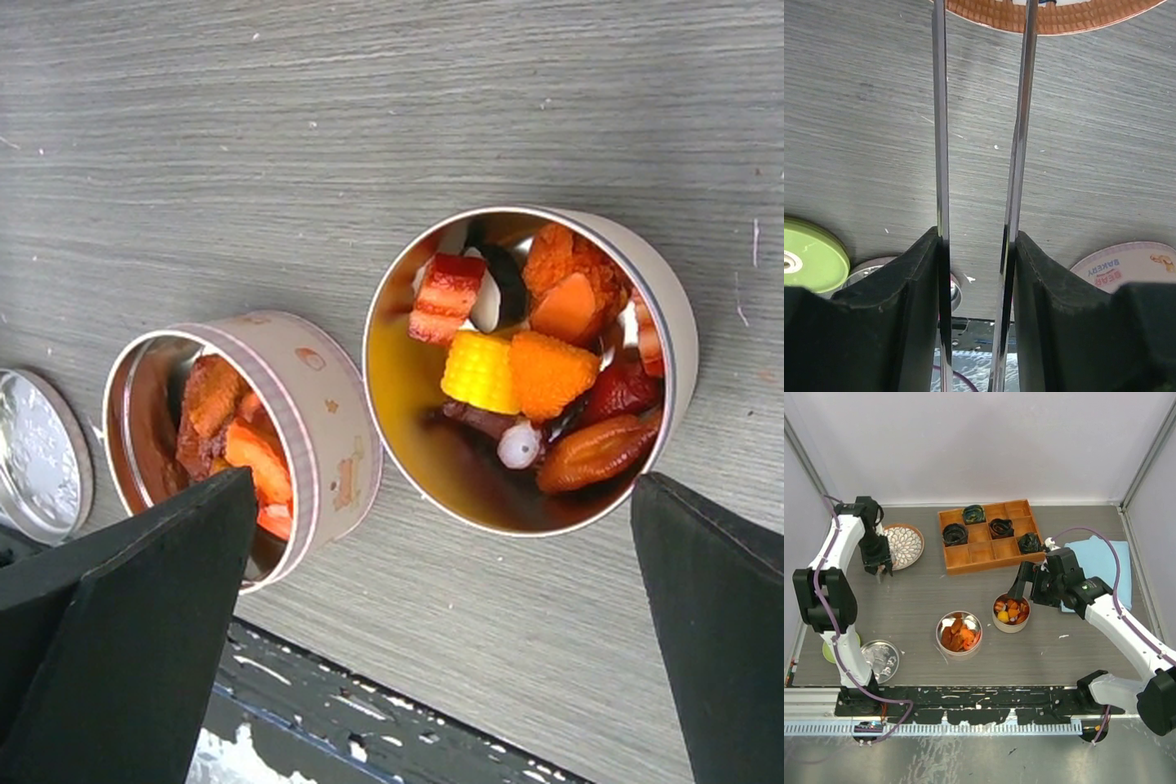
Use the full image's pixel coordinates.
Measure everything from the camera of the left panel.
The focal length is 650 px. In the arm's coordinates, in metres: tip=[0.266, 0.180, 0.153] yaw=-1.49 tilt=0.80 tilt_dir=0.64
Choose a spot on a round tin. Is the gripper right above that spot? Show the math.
Round tin: at (665, 333)
Spot straight below the gripper: (580, 400)
Error right in the image ≈ 0.033 m
Error up in the image ≈ 0.028 m
Image right, in the arm's axes = (cos(yaw), sin(yaw)) = (cos(-1.49), sin(-1.49)) = (0.081, -0.997)
Image up, in the arm's axes = (-sin(yaw), cos(yaw)) = (0.997, 0.081)
Move = error right * image right + error up * image up = 0.033 * (0.081, -0.997) + 0.028 * (0.997, 0.081) = (0.031, -0.031) m
New position = tip + move = (0.266, 0.180) + (0.031, -0.031) = (0.297, 0.149) m
Length of the move = sqrt(0.031^2 + (-0.031)^2) = 0.044 m
Lined up (within 0.02 m)? 0.044 >= 0.02, so no
